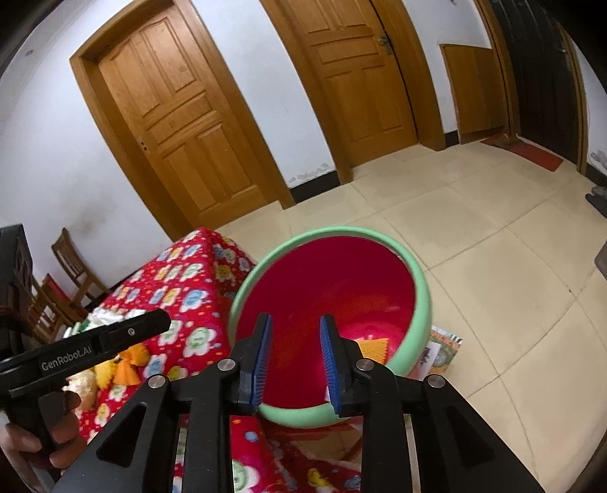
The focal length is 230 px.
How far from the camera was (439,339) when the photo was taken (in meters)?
0.359

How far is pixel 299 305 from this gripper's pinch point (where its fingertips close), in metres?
0.248

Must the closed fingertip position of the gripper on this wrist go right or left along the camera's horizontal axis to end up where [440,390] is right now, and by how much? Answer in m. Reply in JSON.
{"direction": "right", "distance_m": 0.048}

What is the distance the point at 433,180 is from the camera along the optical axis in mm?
1232

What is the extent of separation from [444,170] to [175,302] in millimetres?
1639

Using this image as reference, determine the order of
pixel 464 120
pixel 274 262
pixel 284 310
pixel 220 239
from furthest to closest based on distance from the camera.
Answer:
pixel 464 120, pixel 220 239, pixel 284 310, pixel 274 262

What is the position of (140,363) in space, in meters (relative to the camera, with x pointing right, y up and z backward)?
(-0.185, -0.123, -0.210)

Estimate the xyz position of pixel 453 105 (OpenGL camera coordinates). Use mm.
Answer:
(1235, 1221, -1256)

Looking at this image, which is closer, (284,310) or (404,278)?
(404,278)

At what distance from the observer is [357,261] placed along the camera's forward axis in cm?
31.6

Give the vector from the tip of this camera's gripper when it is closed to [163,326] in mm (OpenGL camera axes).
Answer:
(-101, -13, -18)

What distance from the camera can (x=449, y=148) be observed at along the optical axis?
146.0 centimetres

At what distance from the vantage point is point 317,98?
1.200 m

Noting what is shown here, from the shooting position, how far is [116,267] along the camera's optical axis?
1666mm

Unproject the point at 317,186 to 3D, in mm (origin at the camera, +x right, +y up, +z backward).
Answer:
(133, 505, -1570)

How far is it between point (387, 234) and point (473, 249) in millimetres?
420

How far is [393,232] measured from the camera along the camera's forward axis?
1.051 m

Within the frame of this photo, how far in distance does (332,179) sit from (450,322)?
1.227m

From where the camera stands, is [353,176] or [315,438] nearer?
[315,438]

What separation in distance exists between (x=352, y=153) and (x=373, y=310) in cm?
160.9

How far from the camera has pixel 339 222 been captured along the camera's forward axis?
1281mm

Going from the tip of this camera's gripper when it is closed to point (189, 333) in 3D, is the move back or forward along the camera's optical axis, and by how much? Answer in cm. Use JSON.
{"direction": "forward", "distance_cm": 9.8}

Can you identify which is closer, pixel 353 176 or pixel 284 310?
pixel 284 310

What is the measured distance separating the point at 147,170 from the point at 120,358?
5.520 ft

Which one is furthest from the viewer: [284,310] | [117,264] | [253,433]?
[117,264]

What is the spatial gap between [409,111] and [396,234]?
130.2cm

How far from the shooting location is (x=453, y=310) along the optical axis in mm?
649
